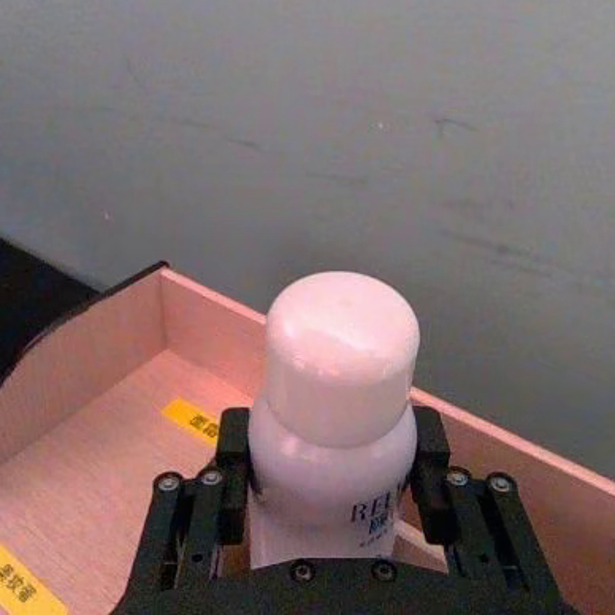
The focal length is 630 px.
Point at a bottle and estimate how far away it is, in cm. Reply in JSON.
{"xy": [330, 424], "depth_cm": 13.4}
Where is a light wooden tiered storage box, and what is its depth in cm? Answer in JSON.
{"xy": [56, 468], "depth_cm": 28.6}
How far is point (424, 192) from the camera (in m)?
0.330
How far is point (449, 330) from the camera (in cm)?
35.7
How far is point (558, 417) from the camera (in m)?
0.339
